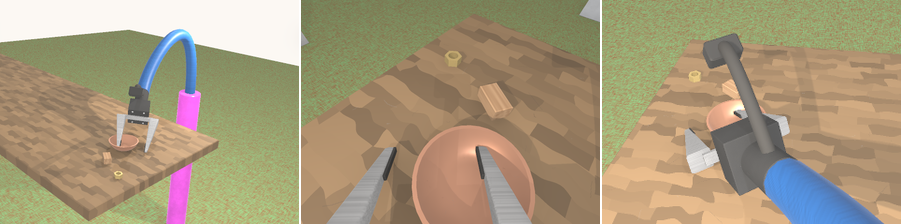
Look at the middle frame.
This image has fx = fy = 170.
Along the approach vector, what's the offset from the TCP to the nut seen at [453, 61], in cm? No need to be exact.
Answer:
It's 11 cm.
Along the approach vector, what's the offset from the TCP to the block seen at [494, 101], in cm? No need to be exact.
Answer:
It's 4 cm.
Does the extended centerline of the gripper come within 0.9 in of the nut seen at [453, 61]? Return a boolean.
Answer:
false
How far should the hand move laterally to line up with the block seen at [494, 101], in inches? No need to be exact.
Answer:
2 in right or so.
